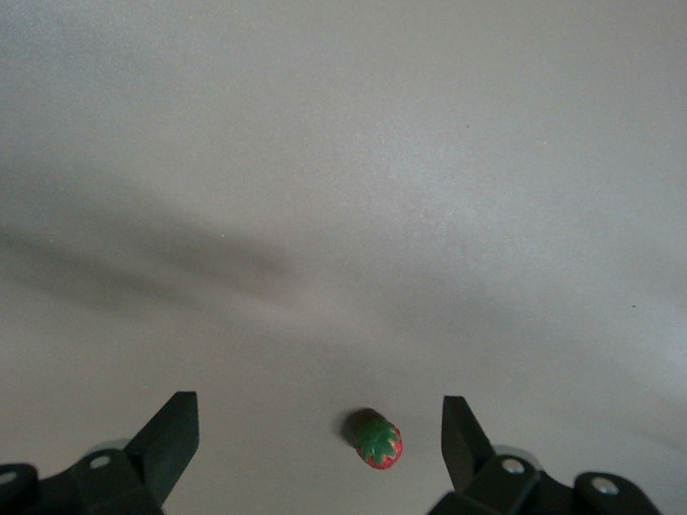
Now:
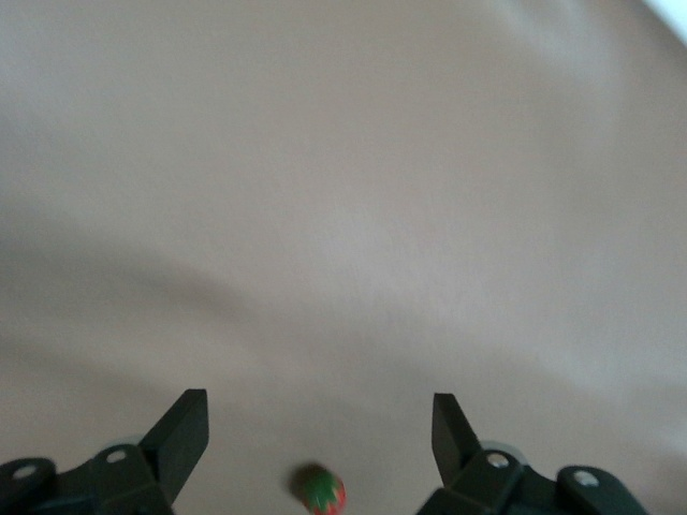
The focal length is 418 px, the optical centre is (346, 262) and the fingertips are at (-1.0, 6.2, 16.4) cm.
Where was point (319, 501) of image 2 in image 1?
[374, 452]
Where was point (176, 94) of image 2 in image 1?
out of view
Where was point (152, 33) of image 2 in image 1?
out of view
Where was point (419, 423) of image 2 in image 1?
[488, 370]
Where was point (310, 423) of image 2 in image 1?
[366, 370]
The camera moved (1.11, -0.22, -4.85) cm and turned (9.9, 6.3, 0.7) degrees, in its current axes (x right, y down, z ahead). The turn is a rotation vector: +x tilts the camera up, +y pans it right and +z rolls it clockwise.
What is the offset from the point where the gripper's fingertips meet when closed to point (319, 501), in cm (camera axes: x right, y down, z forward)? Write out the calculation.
Match in image 1: (374, 452)
Lens distortion: small
Corrected for the turn = (374, 452) rotated by (-9.9, -6.3, -0.7) degrees = (331, 547)
Disparity in y = 547 - 501 = 46 px
Pixels from centre = 547 - 262 = 285 px
Depth = (focal length × move down - pixels from centre × move ahead) / disparity = (418 × (-0.22) - 285 × (-4.85)) / 46 = (-91.96 - (-1382.25)) / 46 = 1290.29 / 46 = 28.0 cm
Right of the camera ≈ -1.9 cm
Down from the camera ≈ 16.3 cm
From the fingertips = (right, down, depth) - fingertips = (-1.9, 16.3, 28.0) - (-1.0, 6.2, 16.4) = (-0.9, 10.1, 11.6) cm
Between the fingers? no
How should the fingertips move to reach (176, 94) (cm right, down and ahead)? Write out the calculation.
Match in image 1: out of view, so can't triangulate
Depth by eye ≈ 25.0 cm
Right of the camera = (x - centre x) × depth / focal length = (176 - 346) × 25.0 / 418 = -10.2 cm
Down from the camera = (y - centre y) × depth / focal length = (94 - 262) × 25.0 / 418 = -10.0 cm
From the fingertips = (right, down, depth) - fingertips = (-10.2, -10.0, 25.0) - (-1.0, 6.2, 16.4) = (-9.2, -16.2, 8.6) cm
Between the fingers? no
